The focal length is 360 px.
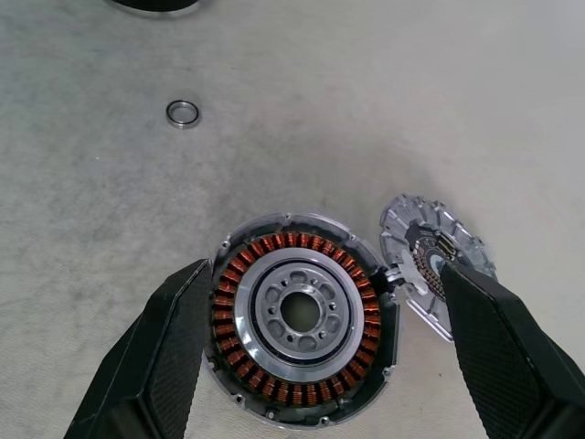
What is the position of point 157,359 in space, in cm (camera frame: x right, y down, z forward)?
(-2.4, 2.6, 6.6)

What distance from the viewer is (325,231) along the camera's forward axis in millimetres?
173

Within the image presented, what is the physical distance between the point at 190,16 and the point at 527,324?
0.899 feet

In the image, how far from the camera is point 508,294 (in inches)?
3.23

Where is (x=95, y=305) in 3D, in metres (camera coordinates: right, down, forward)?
(-0.082, 0.038, 0.153)

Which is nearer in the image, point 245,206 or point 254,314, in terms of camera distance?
point 254,314

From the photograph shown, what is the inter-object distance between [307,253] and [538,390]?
10.5 cm

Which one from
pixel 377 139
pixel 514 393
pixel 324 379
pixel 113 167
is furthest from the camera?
pixel 377 139

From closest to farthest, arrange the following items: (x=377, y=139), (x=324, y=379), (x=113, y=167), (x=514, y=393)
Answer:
1. (x=514, y=393)
2. (x=324, y=379)
3. (x=113, y=167)
4. (x=377, y=139)

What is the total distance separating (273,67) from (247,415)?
0.216 m

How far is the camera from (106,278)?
0.160 m

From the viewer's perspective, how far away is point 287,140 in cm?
22.3

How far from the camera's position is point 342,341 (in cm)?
15.2

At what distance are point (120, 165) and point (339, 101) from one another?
6.00 inches

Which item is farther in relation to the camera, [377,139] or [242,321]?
[377,139]

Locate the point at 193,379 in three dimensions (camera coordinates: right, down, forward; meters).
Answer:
(-0.023, 0.039, 0.086)

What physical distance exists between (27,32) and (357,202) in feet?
0.718

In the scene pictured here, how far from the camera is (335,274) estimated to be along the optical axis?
0.159m

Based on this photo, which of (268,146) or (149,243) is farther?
(268,146)

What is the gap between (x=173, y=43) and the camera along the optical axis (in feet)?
0.786

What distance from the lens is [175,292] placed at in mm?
82

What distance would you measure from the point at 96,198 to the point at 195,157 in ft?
0.178

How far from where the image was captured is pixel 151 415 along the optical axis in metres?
0.063
